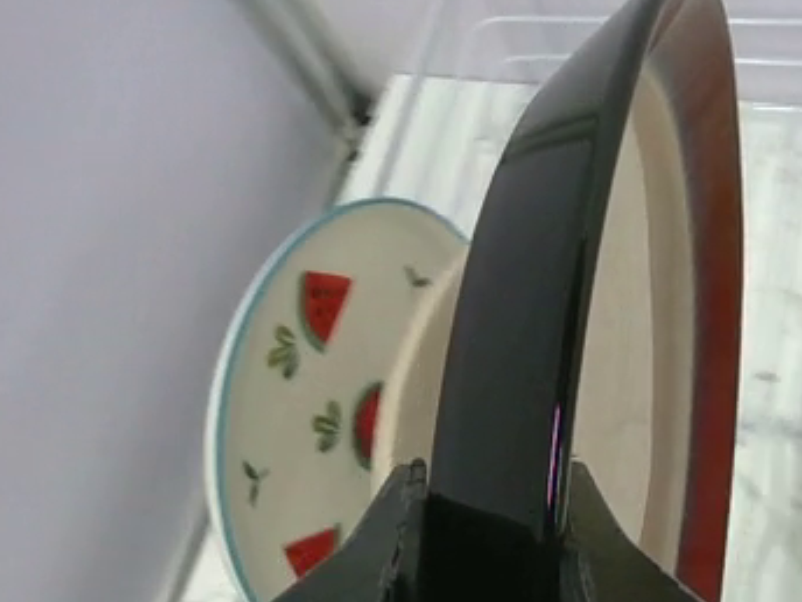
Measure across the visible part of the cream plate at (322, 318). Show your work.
Physical size ~ 16.2 cm
Opposite edges: (236, 578), (380, 198)
Size in the image = sqrt((380 - 236)**2 + (578 - 198)**2) = 406 px
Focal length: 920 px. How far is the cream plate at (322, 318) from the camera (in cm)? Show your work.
Depth = focal length * physical size / size in the image = 920 * 16.2 / 406 = 36.7 cm
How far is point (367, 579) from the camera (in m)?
0.094
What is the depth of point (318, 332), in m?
0.375
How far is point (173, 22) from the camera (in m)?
0.506
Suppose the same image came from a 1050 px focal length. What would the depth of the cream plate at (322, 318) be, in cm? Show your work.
Depth = focal length * physical size / size in the image = 1050 * 16.2 / 406 = 41.9 cm
